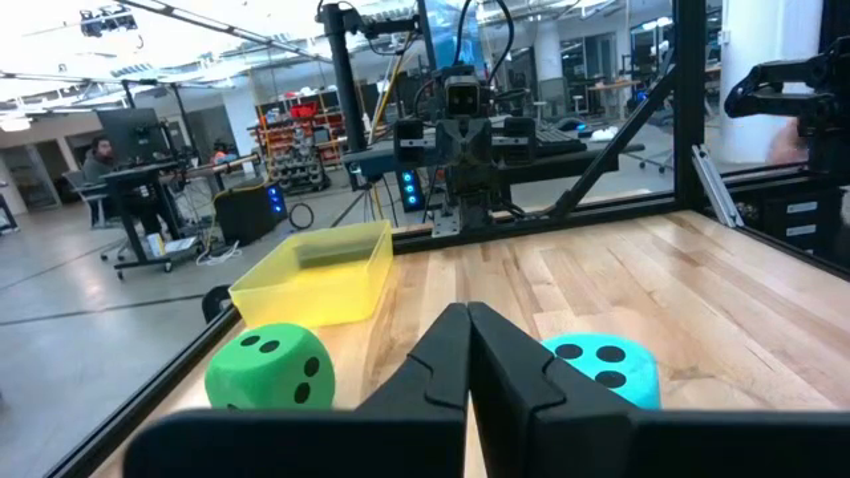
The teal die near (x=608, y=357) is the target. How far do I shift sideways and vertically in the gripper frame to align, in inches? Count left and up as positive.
(-4, -4)
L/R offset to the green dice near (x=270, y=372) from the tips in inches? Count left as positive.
5
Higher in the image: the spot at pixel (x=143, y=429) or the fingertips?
the fingertips
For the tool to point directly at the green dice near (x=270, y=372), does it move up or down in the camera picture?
down
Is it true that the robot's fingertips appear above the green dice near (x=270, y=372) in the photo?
yes
